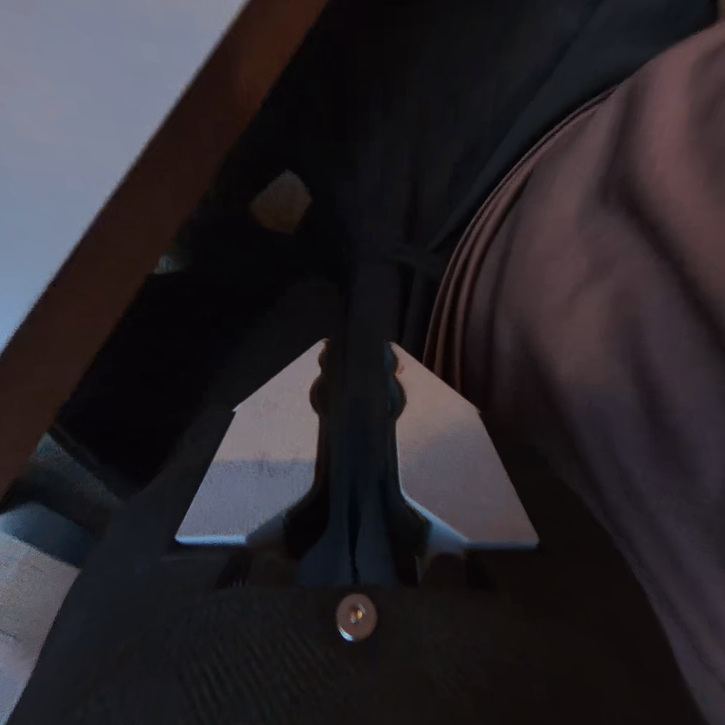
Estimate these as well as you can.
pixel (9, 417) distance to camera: 8.7 cm
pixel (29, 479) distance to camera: 65.1 cm
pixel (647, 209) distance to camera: 11.1 cm
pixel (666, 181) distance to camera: 10.8 cm
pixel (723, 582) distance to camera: 9.1 cm
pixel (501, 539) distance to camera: 6.3 cm
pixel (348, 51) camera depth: 20.5 cm
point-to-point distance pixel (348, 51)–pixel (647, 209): 18.8 cm
